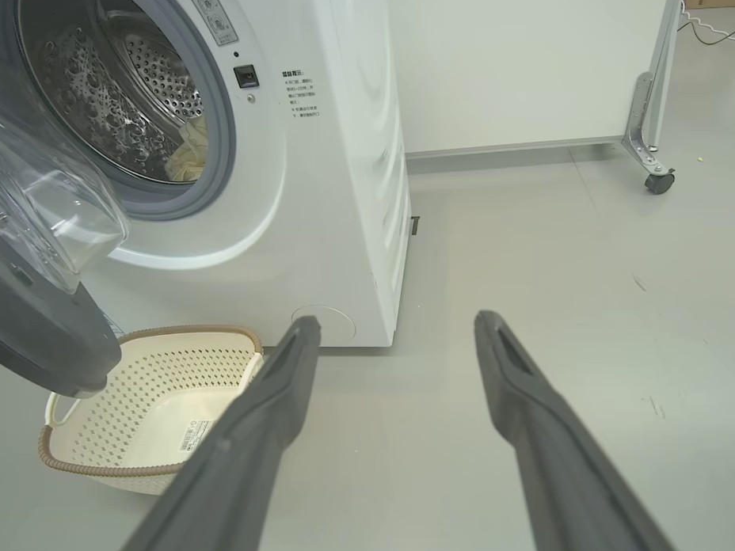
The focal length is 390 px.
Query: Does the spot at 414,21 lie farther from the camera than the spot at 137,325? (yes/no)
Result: yes
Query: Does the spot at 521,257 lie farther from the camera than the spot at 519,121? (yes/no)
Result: no
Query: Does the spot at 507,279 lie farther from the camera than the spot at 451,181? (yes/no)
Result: no
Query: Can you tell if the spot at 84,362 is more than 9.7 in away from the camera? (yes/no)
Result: yes
